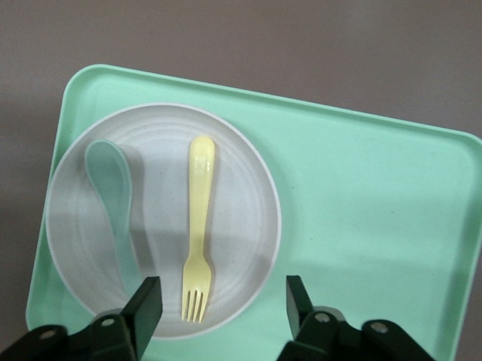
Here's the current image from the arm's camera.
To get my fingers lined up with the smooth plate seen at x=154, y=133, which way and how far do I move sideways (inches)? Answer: left by 3
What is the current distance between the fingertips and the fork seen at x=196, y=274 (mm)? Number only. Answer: 98
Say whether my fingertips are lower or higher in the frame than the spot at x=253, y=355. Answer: higher
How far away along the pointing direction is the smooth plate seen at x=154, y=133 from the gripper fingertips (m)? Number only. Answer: 0.11
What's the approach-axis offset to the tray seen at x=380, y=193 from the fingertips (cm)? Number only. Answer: 10
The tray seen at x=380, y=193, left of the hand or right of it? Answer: right
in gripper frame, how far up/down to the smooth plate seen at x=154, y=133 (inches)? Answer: up by 4
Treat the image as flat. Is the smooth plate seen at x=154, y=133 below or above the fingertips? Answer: above
